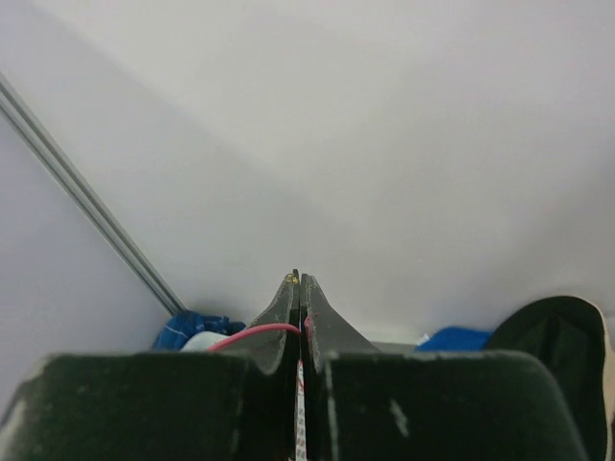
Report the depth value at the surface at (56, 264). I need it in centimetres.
69.0 centimetres.

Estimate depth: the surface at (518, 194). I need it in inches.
18.9 inches.

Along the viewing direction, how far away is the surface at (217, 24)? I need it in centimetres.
44.5 centimetres.

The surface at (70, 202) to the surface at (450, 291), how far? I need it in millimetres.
721 millimetres.

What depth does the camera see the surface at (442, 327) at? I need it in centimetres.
70.4 centimetres.

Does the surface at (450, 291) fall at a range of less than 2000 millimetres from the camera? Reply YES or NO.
YES.

